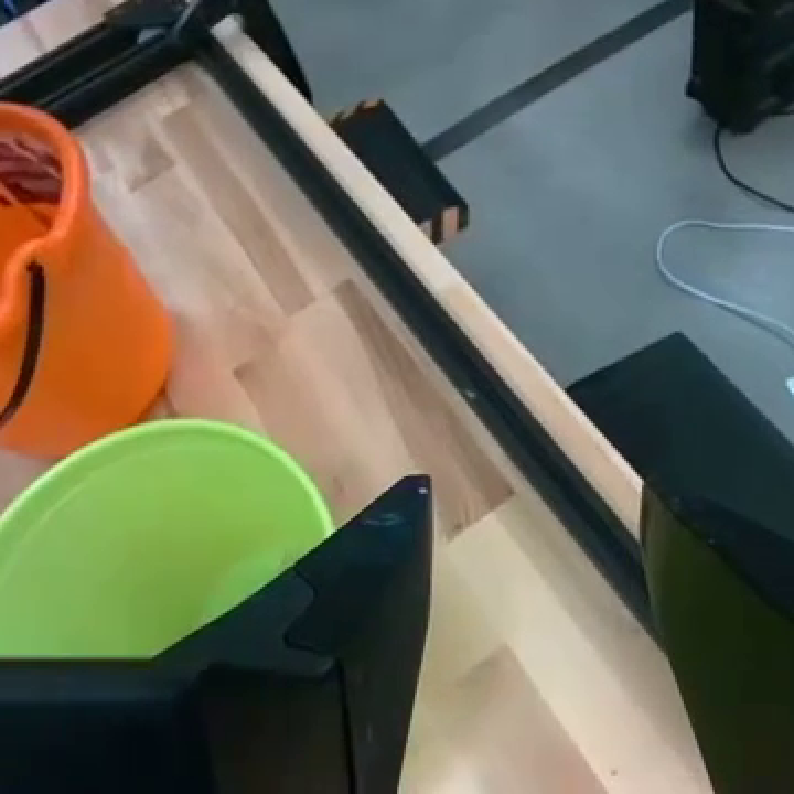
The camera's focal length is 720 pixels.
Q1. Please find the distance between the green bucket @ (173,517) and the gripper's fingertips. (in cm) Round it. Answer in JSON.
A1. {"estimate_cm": 24}

